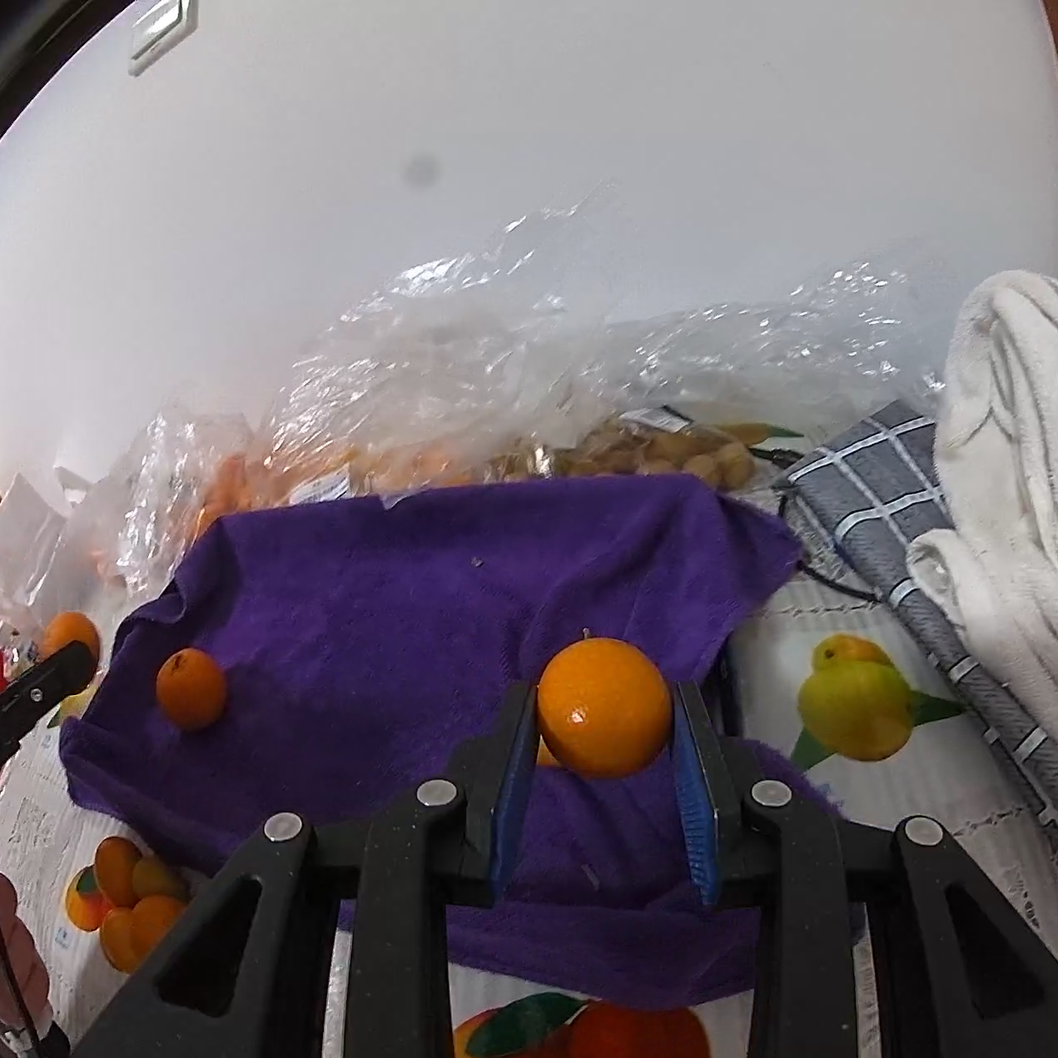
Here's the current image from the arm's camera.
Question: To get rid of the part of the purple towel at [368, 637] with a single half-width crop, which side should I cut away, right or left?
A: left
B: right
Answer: A

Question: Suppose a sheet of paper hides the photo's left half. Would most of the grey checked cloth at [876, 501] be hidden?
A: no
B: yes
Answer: A

